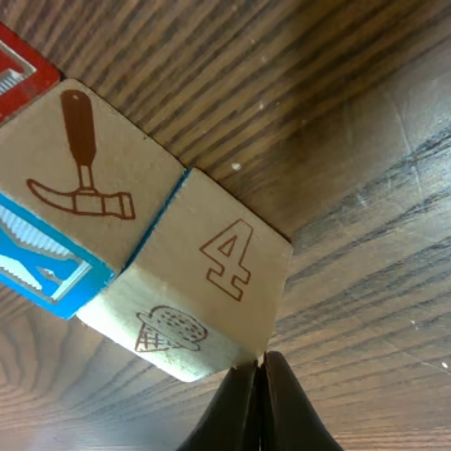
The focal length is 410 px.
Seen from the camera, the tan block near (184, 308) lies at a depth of 8 cm.
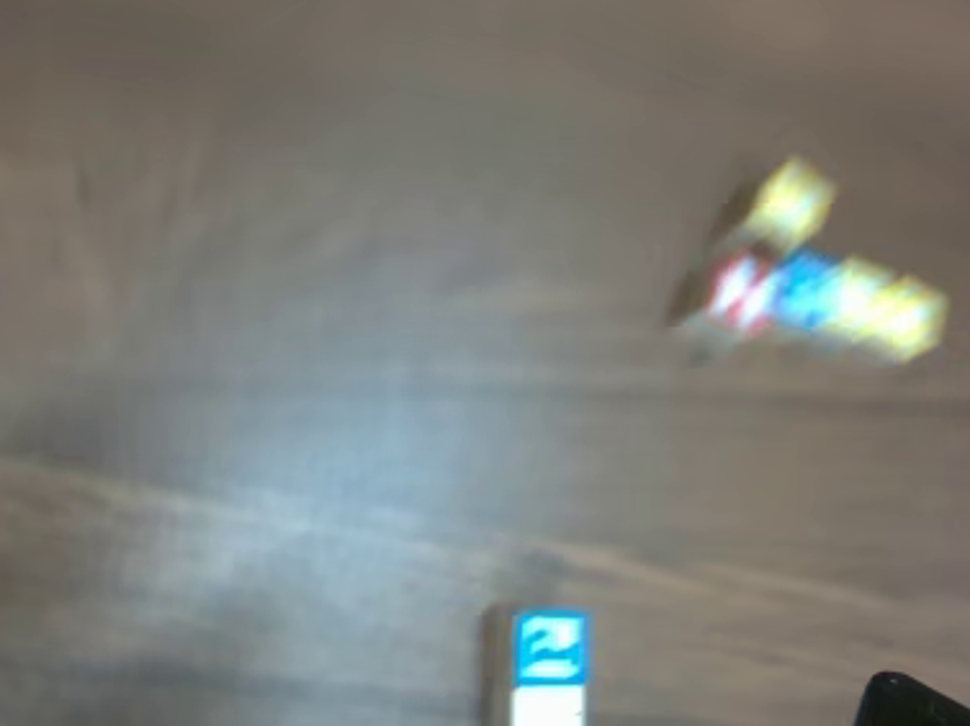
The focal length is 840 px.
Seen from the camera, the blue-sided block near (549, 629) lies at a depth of 34 cm.
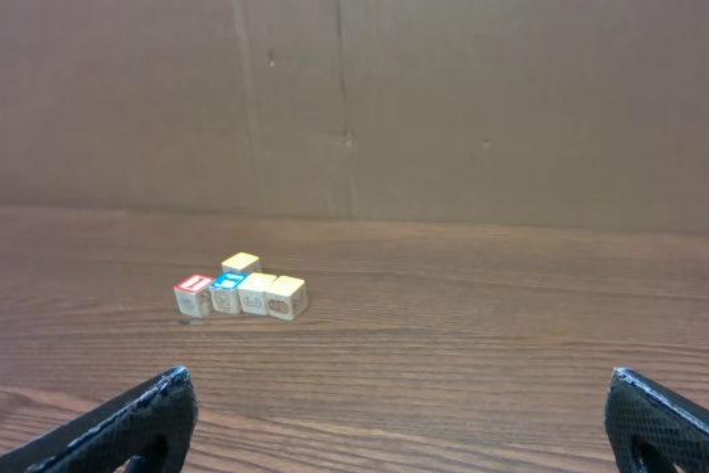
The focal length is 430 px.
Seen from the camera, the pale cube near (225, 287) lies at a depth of 43 cm.
